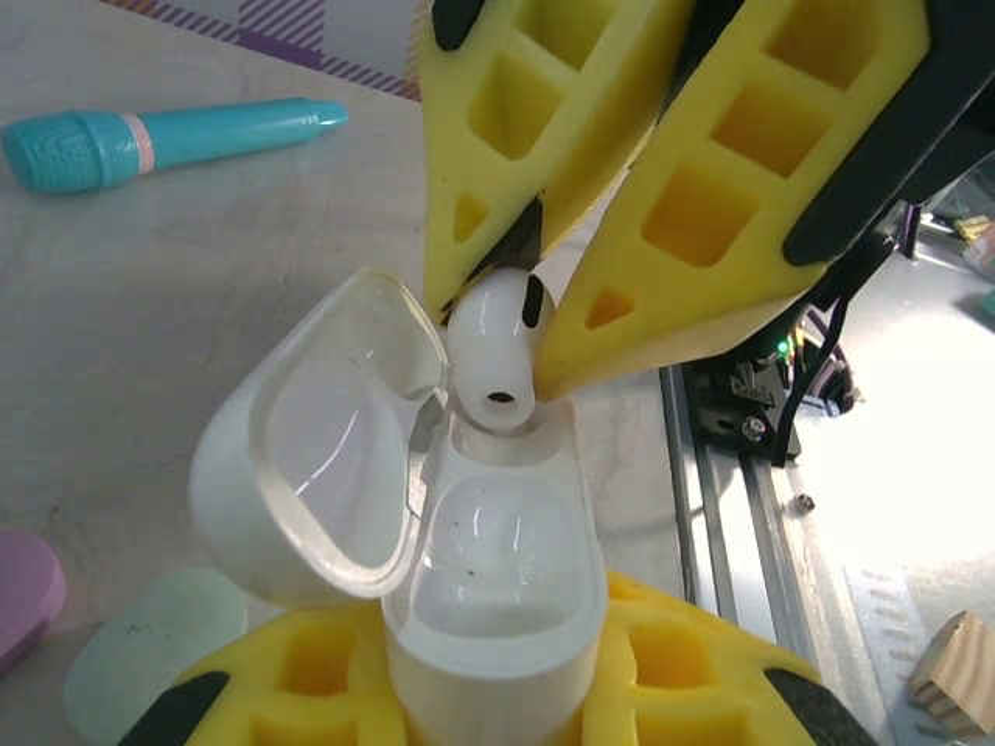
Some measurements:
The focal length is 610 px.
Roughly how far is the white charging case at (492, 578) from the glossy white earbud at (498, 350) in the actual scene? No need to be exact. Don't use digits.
three centimetres
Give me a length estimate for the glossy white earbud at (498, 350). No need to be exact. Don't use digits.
two centimetres
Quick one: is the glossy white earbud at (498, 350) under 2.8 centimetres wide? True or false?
true
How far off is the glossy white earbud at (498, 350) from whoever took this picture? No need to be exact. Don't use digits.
eight centimetres
